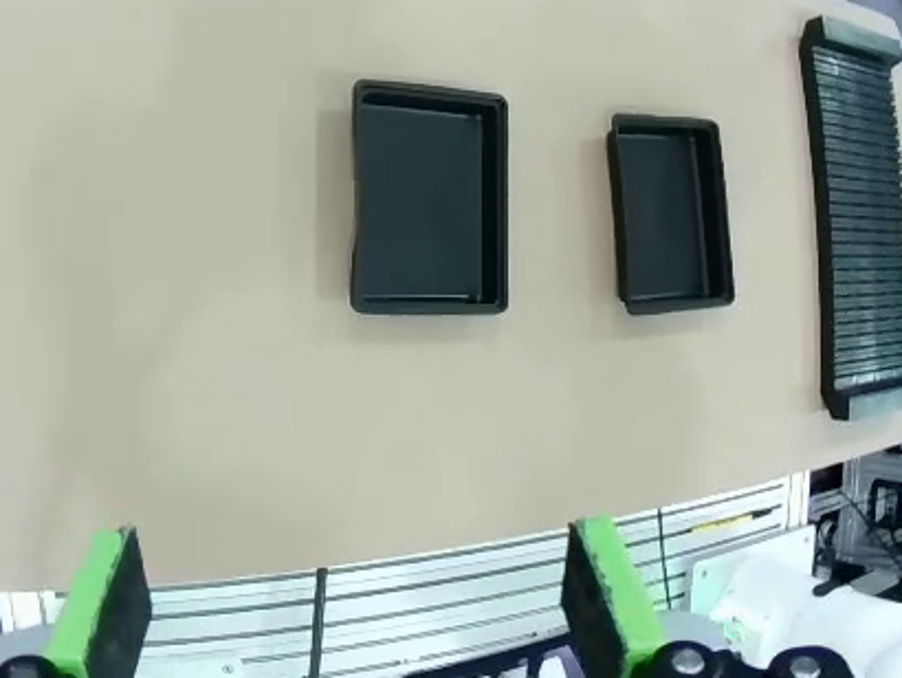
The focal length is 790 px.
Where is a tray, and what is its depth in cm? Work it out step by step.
Pixel: (430, 144)
Opposite edges: (357, 197), (507, 197)
Span in the image = 507 − 357 = 150 px
True span ≈ 12.9 cm
Depth = focal length × true span ÷ span in the image = 790 × 12.9 ÷ 150 = 67.9 cm
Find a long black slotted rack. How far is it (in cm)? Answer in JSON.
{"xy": [854, 148], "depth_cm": 82.4}
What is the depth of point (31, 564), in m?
0.572
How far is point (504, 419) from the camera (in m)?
0.697
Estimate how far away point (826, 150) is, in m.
0.808
